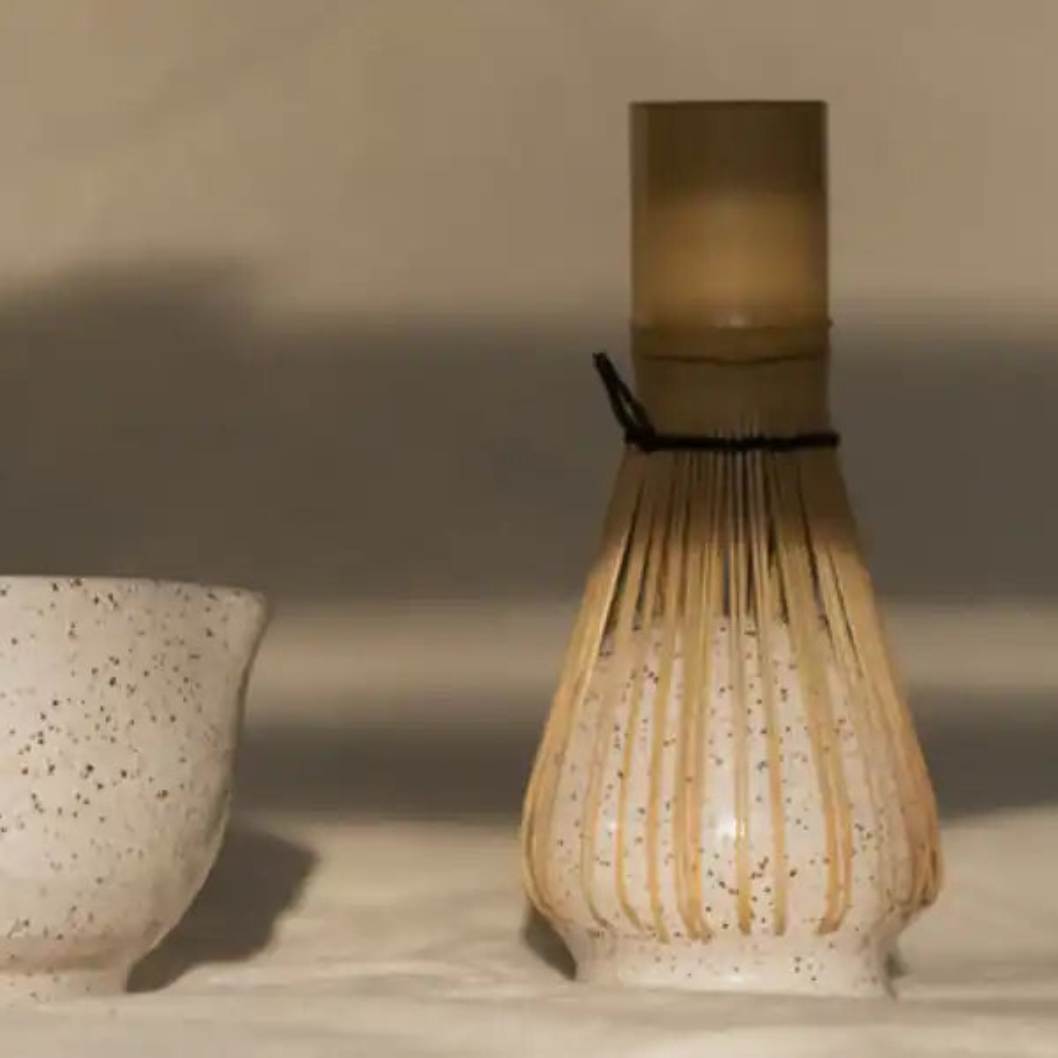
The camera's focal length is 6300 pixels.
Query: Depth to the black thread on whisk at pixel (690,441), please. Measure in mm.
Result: 861 millimetres.
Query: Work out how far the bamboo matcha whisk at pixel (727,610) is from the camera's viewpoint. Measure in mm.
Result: 859 millimetres.
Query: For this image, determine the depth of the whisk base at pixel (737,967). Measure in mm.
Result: 849 millimetres.
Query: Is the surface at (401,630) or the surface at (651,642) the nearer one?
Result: The surface at (651,642).
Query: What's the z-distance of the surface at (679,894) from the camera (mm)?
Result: 845 millimetres.
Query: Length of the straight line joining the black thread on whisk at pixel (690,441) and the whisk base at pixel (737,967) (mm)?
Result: 72 millimetres.
